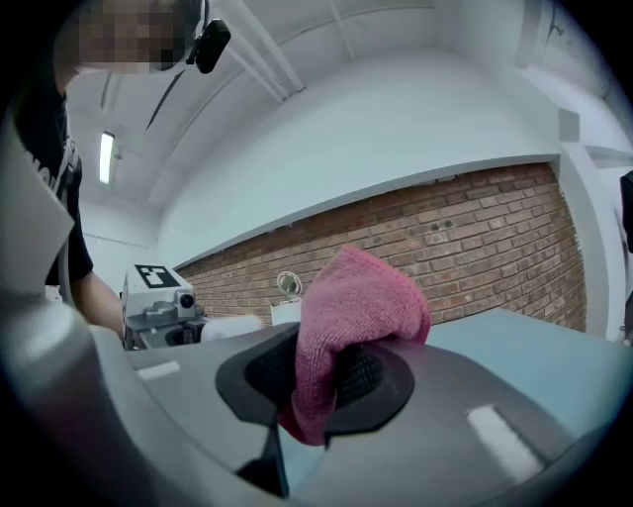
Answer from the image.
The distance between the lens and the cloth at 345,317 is 3.2 inches.
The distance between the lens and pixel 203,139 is 60.7 inches.
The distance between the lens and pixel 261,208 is 35.1 inches.
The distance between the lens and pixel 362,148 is 26.6 inches.
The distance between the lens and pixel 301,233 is 35.2 inches.
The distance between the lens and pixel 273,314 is 23.0 inches.
